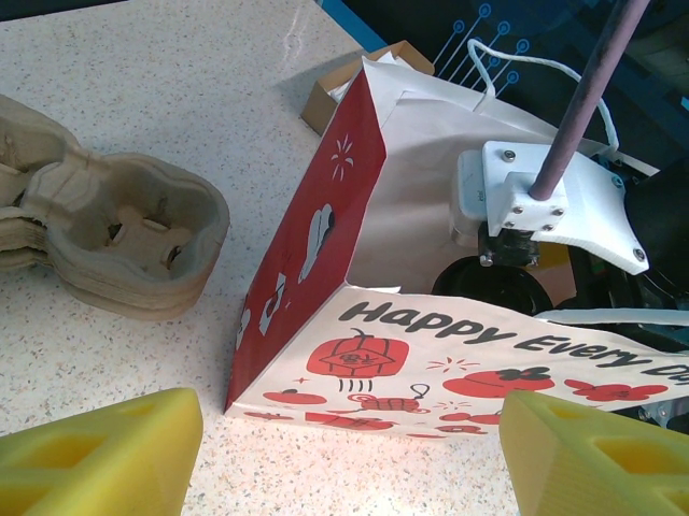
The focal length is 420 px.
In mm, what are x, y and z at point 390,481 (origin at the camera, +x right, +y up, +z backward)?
(39, -192, -357)

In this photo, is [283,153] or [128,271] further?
[283,153]

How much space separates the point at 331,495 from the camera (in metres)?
0.334

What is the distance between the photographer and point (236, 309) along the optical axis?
14.86 inches

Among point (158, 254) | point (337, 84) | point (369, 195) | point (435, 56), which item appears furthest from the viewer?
point (435, 56)

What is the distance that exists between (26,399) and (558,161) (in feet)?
1.159

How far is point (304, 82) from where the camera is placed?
55.9cm

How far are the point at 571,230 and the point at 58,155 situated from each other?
0.324 meters

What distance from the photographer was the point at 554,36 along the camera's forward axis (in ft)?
1.789

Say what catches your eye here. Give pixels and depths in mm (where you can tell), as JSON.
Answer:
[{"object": "lid", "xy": [495, 285], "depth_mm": 273}, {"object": "bag", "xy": [431, 355], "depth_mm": 179}, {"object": "small cardboard box", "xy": [345, 86]}]

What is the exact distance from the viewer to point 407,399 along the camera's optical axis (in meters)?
0.245

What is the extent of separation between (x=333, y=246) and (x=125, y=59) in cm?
44.6

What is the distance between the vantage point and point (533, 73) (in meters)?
0.585

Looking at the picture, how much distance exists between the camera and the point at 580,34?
20.76 inches

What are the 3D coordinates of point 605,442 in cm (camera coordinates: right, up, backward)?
(4.2, -3.0, -6.7)

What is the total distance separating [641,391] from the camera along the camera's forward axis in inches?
8.54

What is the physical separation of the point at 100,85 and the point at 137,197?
200 millimetres

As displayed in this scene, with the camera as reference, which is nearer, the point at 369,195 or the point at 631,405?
the point at 369,195
